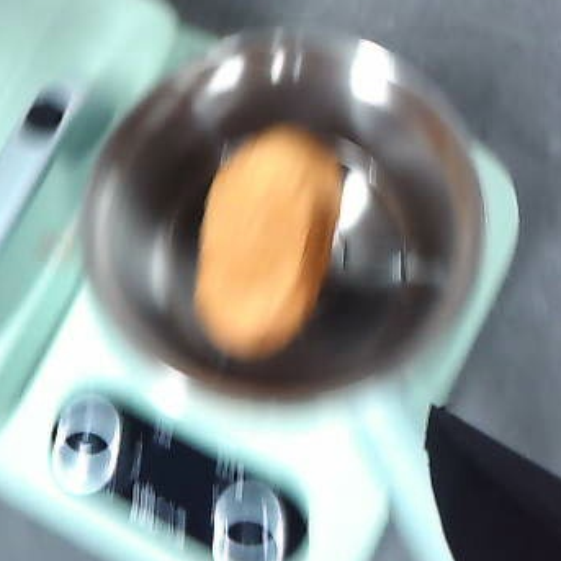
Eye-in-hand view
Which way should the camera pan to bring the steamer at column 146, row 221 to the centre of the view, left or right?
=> left
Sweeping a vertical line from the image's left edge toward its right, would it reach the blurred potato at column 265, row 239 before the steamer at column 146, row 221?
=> no
